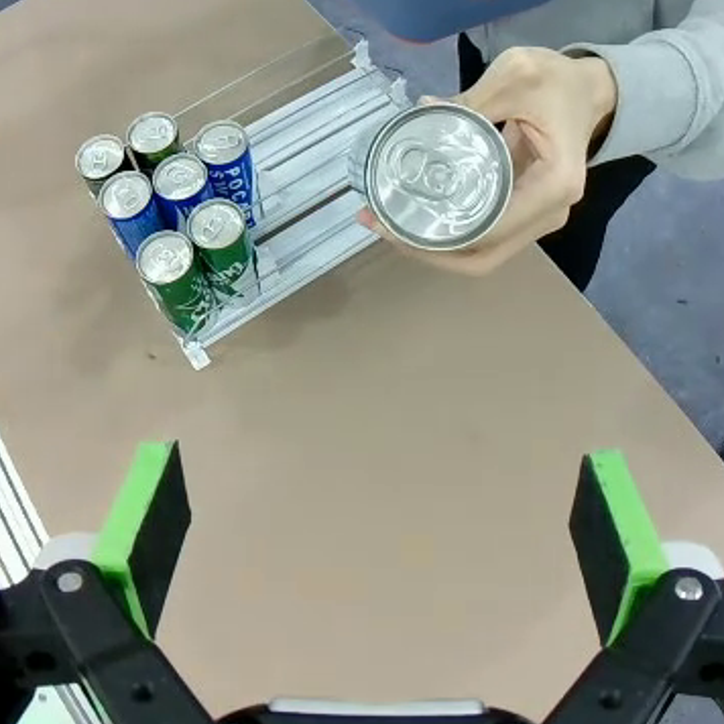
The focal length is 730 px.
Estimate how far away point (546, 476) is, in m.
0.67
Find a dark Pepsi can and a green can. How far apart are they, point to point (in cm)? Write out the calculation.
Dark Pepsi can: at (220, 141), depth ≈ 68.1 cm
Green can: at (171, 271), depth ≈ 61.8 cm
Offset in the image plane ≈ 12.6 cm
Depth offset = 68.1 - 61.8 = 6.3 cm
Straight-line distance = √(offset in the image plane² + depth offset²) = √(12.6² + 6.3²) = 14.1 cm
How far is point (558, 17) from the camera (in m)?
0.71
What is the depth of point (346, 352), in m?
0.73
